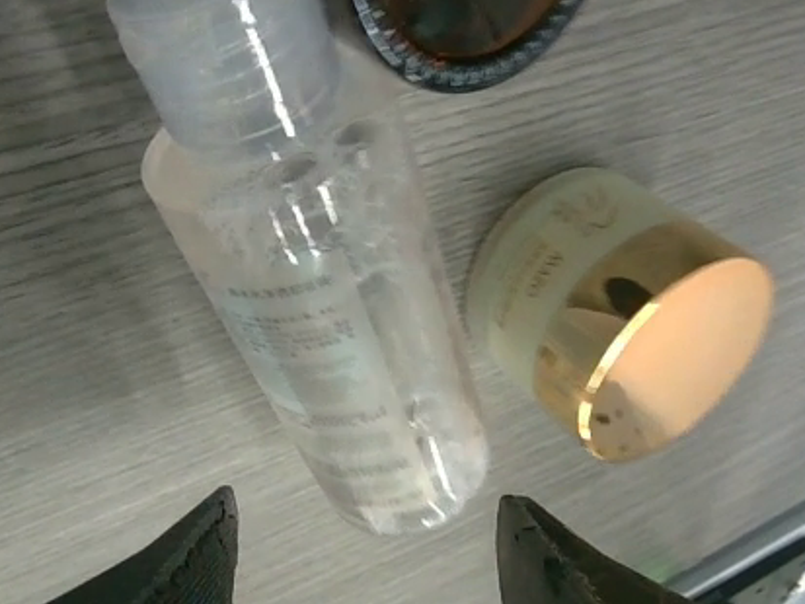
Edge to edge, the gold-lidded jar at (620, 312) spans 69 mm.
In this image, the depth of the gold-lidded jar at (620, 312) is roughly 153 mm.
